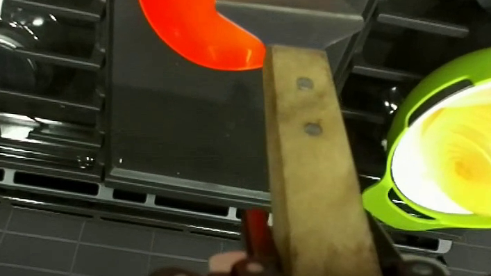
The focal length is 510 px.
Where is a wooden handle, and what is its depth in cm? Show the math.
Position in the image: (321, 228)
Endpoints: (273, 214), (359, 192)
Span in the image = √((359 - 273)² + (214 - 192)²) = 89 px
Physical span ≈ 2.8 cm
Distance from the camera = focal length × physical span / span in the image = 510 × 2.8 / 89 = 16.0 cm
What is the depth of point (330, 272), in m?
0.141
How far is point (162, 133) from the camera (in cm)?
58.5
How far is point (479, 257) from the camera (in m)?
0.767
